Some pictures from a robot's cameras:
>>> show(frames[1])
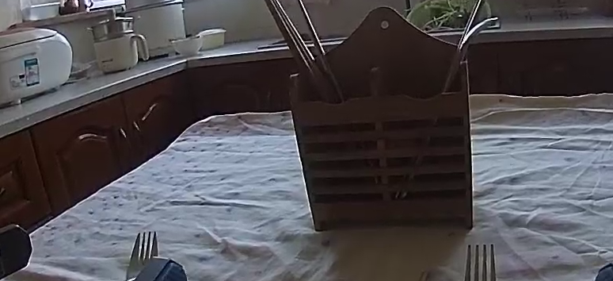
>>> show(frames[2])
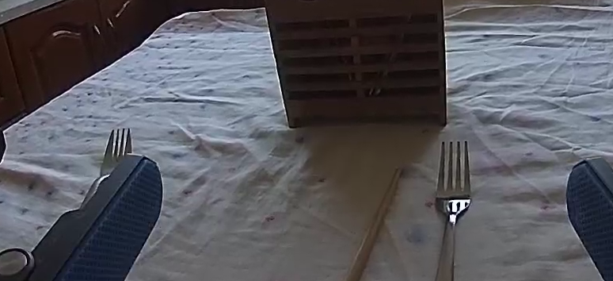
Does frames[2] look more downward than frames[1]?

yes

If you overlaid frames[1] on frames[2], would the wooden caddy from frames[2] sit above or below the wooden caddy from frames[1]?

above

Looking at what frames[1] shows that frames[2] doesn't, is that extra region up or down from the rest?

up

